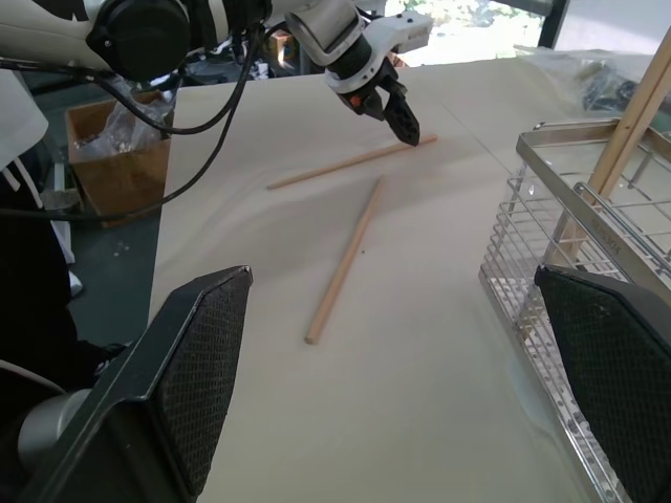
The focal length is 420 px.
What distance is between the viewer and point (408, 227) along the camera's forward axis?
1.341 feet

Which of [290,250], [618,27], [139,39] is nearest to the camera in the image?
[139,39]

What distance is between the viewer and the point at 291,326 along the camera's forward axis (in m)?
0.321

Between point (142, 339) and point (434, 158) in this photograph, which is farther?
point (434, 158)

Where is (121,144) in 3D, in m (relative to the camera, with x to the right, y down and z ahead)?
(-0.644, -0.329, 1.264)

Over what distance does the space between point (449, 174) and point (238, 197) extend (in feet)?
0.791

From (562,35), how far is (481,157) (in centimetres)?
64.8

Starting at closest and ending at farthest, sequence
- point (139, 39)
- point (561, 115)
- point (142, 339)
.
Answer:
point (142, 339) → point (139, 39) → point (561, 115)

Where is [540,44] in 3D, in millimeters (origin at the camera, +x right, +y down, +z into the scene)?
(501, -493, 979)

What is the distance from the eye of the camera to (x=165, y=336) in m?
0.065

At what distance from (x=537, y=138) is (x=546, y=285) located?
207mm

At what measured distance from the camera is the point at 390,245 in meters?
0.390

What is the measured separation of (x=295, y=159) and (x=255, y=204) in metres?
0.096

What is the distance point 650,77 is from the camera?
234 millimetres

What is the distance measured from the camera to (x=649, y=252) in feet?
0.593

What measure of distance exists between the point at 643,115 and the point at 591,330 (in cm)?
24.0

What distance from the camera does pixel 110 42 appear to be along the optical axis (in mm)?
269

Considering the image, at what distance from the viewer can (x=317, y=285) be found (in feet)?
1.157

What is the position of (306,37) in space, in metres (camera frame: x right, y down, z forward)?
(-0.021, -0.191, 0.368)

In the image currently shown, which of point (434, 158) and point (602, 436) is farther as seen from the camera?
point (434, 158)

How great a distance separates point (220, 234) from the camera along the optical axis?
0.405 m

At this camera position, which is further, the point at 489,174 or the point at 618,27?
the point at 618,27

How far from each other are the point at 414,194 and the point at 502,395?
236mm
